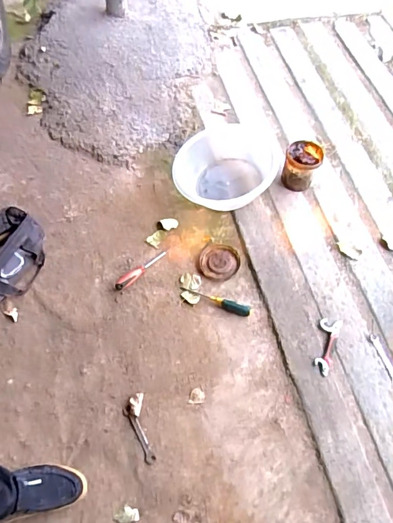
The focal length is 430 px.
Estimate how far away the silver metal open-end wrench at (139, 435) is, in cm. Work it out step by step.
Edges: (127, 405), (152, 464)
Physical span across the view ≈ 16.5 cm
Apparent span = √((152 − 127)² + (464 − 405)²) = 64 px
Depth = focal length × physical span ÷ apparent span = 430 × 16.5 ÷ 64 = 110.9 cm
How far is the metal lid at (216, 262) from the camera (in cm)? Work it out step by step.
Edges: (197, 262), (240, 262)
Physical span across the view ≈ 13.8 cm
Apparent span = 240 − 197 = 43 px
Depth = focal length × physical span ÷ apparent span = 430 × 13.8 ÷ 43 = 138.0 cm
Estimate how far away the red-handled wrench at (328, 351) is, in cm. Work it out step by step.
Edges: (339, 320), (322, 376)
Physical span across the view ≈ 16.4 cm
Apparent span = √((339 − 322)² + (376 − 320)²) = 59 px
Depth = focal length × physical span ÷ apparent span = 430 × 16.4 ÷ 59 = 119.5 cm
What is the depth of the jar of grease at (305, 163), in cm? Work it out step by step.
Edges: (301, 140), (301, 192)
Physical span across the view ≈ 17.4 cm
Apparent span = 192 − 140 = 52 px
Depth = focal length × physical span ÷ apparent span = 430 × 17.4 ÷ 52 = 143.9 cm
